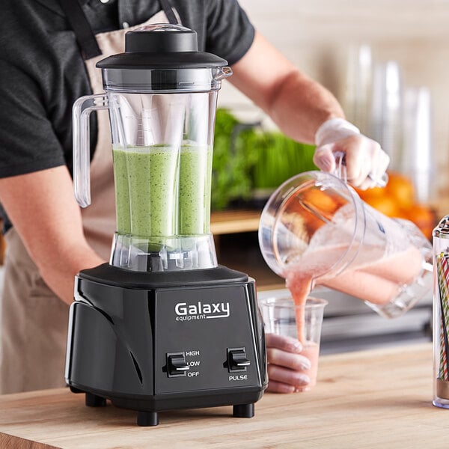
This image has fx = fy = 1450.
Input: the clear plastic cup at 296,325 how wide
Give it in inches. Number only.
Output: 3.8
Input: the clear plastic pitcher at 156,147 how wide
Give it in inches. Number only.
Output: 6.9
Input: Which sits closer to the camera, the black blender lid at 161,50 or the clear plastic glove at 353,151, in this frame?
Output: black blender lid
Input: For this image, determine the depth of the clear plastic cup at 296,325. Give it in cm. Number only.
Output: 201.3
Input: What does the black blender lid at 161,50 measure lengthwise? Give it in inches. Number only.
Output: 6.3
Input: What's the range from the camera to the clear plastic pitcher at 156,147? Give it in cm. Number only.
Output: 185.8
